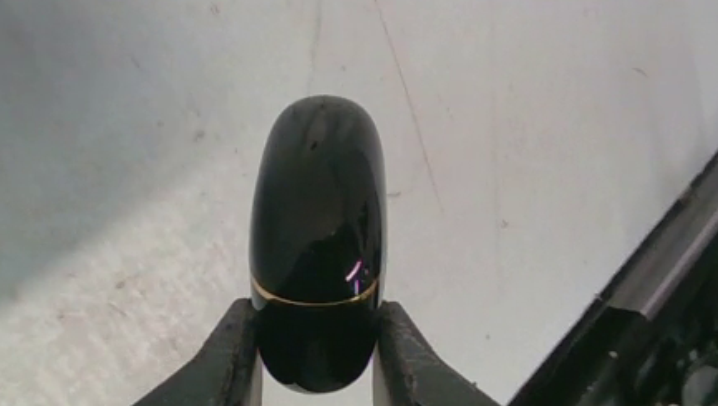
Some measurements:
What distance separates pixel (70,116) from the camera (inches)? 6.5 inches
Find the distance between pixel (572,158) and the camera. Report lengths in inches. 12.2 inches
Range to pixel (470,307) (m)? 0.273 meters
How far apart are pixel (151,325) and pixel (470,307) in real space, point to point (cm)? 13.2 centimeters
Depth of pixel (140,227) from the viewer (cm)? 18.0 centimeters
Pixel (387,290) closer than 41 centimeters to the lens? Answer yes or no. yes
